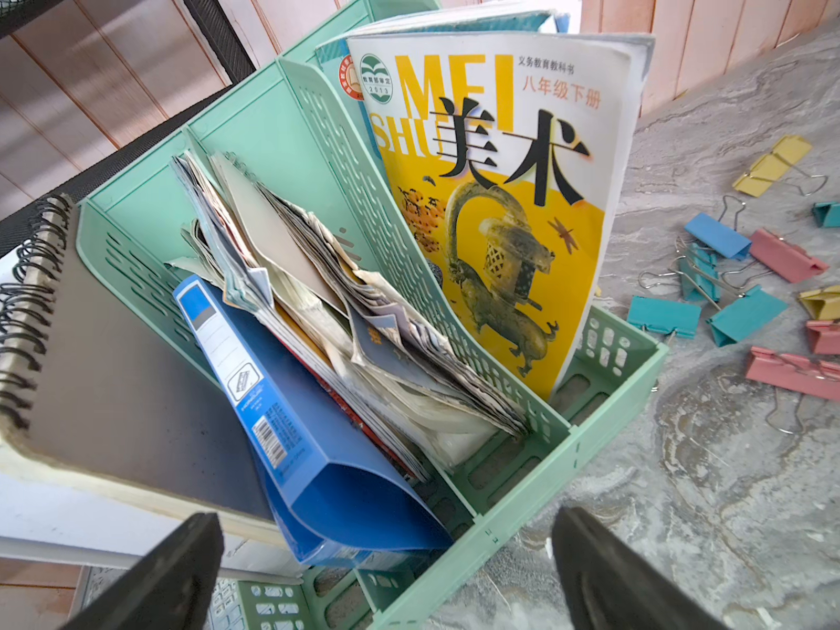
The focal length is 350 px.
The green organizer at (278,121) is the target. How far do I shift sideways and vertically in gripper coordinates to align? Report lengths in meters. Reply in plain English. The alignment correction needed for the green organizer at (278,121) in the gripper's own frame is 0.082 meters to the left and 0.094 meters up.
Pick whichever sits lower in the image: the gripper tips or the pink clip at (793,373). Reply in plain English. The gripper tips are lower in the image.
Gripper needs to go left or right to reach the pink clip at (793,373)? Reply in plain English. For alignment with the pink clip at (793,373), the direction of travel is right.
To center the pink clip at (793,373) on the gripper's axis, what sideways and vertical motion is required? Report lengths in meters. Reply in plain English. To line the gripper up with the pink clip at (793,373) in its own frame, it should move 0.297 meters to the right and 0.059 meters down.
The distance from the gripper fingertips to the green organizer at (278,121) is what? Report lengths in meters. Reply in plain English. Right now, the green organizer at (278,121) is 0.271 meters from the gripper tips.
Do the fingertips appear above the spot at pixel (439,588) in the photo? Yes.
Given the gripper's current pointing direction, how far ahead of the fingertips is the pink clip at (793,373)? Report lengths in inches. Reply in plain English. Along the tool axis, the pink clip at (793,373) sits beyond the tool tip by 6.0 inches.
